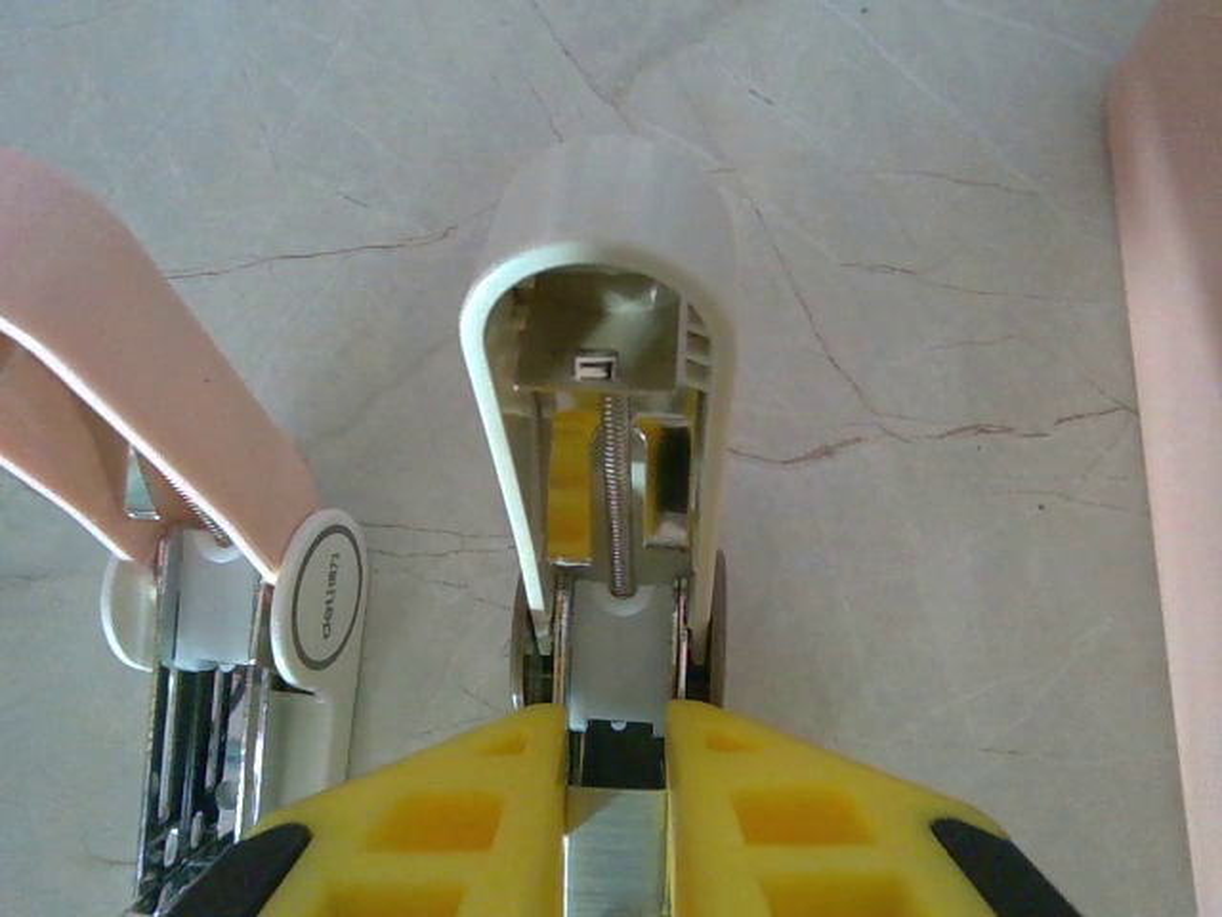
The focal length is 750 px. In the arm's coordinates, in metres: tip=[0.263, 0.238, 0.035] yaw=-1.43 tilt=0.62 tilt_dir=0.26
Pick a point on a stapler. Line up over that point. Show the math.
Stapler: at (235, 587)
Where the gripper would land: (616, 738)
Gap right in the image ≈ -0.054 m
Gap up in the image ≈ 0.020 m
Image right, in the arm's axes = (cos(yaw), sin(yaw)) = (cos(-1.43), sin(-1.43)) = (0.140, -0.990)
Image up, in the arm's axes = (-sin(yaw), cos(yaw)) = (0.990, 0.140)
Move = gap right × image right + gap up × image up = -0.054 × (0.140, -0.990) + 0.020 × (0.990, 0.140) = (0.012, 0.056) m
New position = tip + move = (0.263, 0.238) + (0.012, 0.056) = (0.275, 0.294) m
Distance to move = √(0.012² + 0.056²) = 0.057 m
Lined up before moving (within 0.02 m)? 0.057 ≥ 0.02, so no
